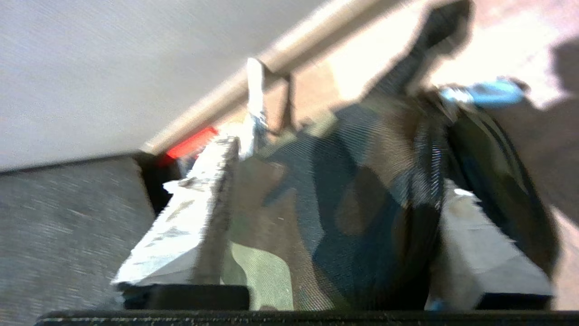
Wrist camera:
Give me the range from the camera to the spot at pixel (296, 102). Approximately 47.2 centimetres.
Given the spot at pixel (297, 73) and the spot at pixel (446, 77), return the one closer to the camera. The spot at pixel (446, 77), by the look of it.
Distance of the spot at pixel (557, 29) from the lens? About 29.4 centimetres from the camera.
